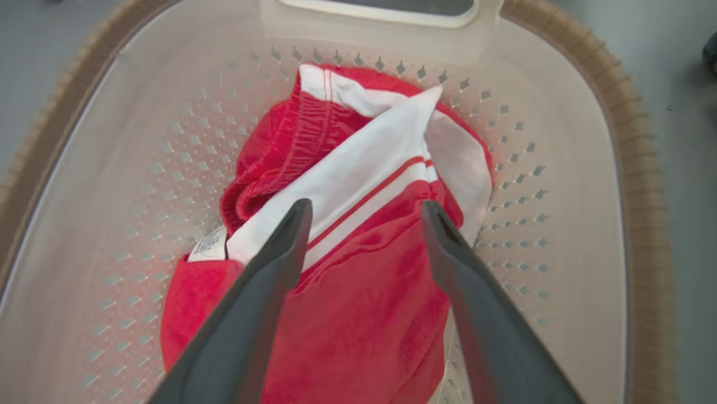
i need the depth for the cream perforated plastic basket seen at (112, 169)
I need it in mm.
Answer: 119 mm
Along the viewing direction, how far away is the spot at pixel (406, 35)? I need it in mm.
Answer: 137 mm
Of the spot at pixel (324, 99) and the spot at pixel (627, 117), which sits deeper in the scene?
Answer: the spot at pixel (324, 99)
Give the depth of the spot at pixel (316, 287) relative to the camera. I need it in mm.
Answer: 135 mm
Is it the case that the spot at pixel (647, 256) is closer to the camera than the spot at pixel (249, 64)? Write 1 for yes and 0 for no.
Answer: 1
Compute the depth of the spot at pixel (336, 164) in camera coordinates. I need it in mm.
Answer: 143 mm
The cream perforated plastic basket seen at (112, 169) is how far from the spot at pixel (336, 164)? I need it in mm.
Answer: 102 mm
